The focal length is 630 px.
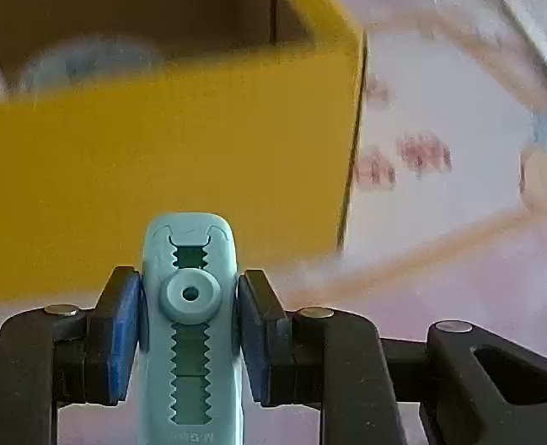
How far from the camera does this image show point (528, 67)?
1.371 ft

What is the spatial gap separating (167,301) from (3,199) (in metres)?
0.140

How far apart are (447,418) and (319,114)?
166 mm

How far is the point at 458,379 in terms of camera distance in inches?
3.09

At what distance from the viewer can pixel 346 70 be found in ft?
0.724

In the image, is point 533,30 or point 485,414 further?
point 533,30

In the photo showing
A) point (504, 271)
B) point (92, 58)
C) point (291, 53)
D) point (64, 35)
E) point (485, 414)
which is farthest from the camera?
point (64, 35)

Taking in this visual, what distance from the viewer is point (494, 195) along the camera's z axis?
334 millimetres

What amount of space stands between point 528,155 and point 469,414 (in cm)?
31.7

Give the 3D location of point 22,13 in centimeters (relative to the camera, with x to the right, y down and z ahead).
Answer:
(-16.6, -13.7, 37.9)

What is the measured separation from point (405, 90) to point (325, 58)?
7.71 inches

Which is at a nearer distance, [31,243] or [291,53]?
[291,53]

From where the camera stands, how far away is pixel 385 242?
1.023 ft

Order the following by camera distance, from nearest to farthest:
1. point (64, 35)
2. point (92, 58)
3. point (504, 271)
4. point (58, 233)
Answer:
point (58, 233) < point (504, 271) < point (92, 58) < point (64, 35)

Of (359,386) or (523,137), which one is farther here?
(523,137)

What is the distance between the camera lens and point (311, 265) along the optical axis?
301 mm

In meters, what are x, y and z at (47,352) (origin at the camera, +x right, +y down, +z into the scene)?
(-0.030, 0.018, 0.080)

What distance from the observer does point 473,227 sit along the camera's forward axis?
1.046 feet

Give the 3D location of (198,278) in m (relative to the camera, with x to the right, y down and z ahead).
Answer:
(-0.014, 0.010, 0.116)

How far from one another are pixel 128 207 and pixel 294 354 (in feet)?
0.529

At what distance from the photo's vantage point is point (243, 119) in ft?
0.738

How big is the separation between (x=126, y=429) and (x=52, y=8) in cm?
28.0

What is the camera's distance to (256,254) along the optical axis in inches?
11.25
